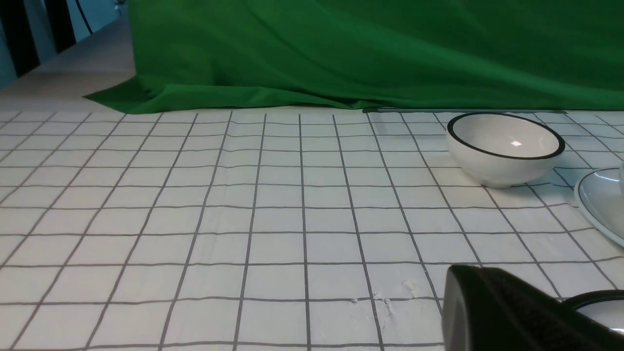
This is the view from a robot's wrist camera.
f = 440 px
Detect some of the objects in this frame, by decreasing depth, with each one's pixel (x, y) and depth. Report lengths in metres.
1. green cloth: [555, 54]; 0.624 m
2. white bowl: [497, 150]; 0.486 m
3. white plate: [599, 197]; 0.429 m

